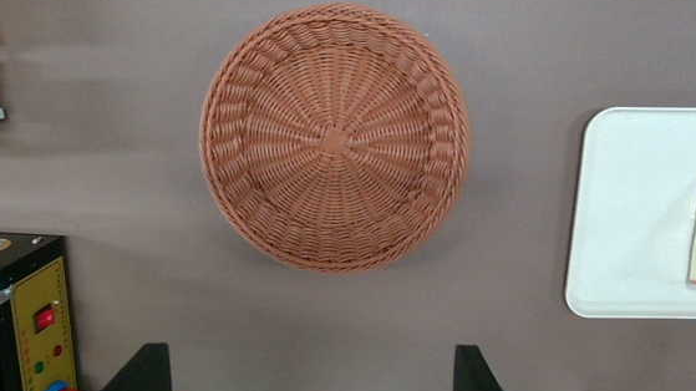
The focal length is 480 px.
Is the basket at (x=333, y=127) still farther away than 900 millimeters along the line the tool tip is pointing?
no
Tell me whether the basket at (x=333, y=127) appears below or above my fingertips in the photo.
above
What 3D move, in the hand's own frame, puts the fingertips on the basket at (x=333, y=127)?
8 millimeters to the left; 65 millimeters up; 413 millimeters forward
